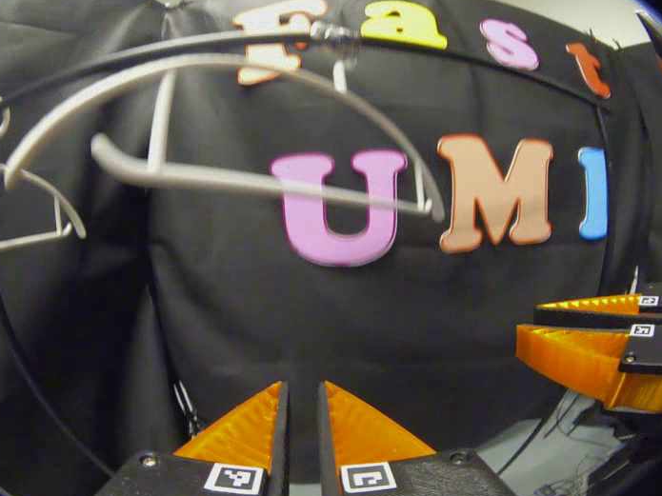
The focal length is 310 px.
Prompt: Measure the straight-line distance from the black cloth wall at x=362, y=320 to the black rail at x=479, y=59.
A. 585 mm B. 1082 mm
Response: A

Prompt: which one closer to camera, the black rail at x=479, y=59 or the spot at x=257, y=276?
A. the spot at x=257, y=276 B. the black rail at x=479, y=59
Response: B

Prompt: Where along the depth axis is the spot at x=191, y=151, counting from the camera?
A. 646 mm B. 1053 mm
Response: A

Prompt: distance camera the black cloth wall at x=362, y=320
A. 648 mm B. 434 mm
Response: A

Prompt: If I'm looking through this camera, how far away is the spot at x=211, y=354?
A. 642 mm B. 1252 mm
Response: A

